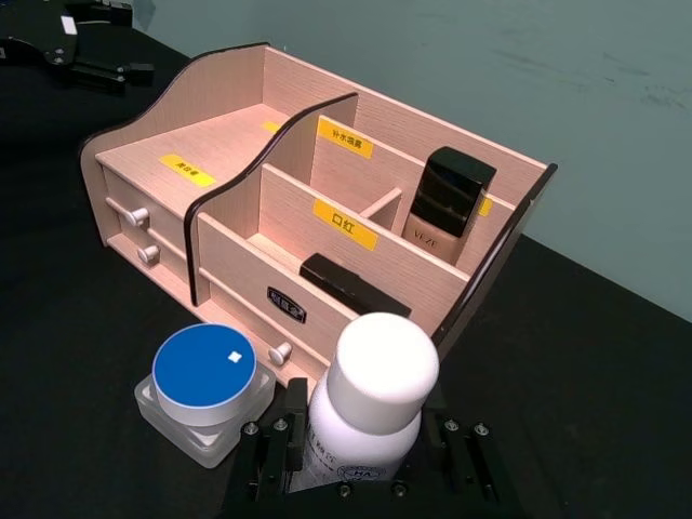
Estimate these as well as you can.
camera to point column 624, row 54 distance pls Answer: Looks like 36.1 cm.
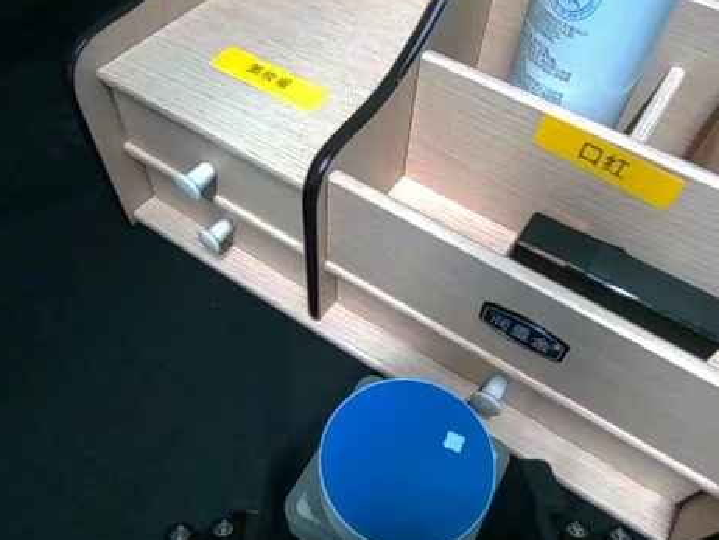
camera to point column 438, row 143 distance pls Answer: Looks like 24.0 cm.
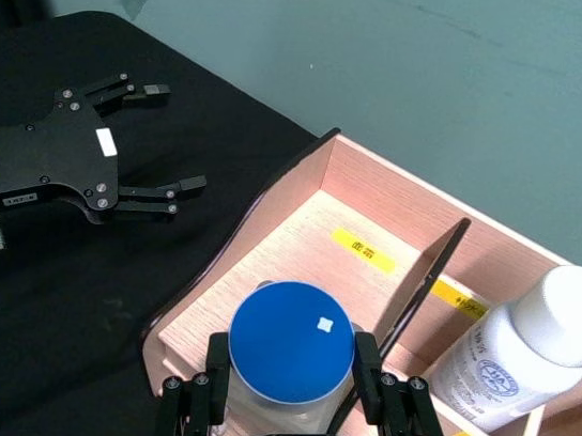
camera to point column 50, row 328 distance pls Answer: Looks like 31.1 cm.
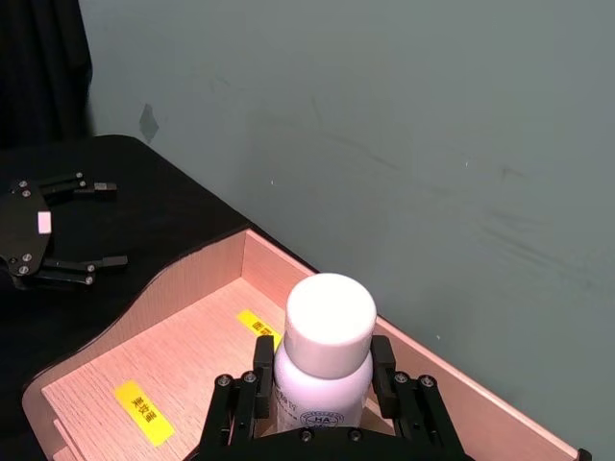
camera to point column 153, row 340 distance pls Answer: Looks like 28.3 cm.
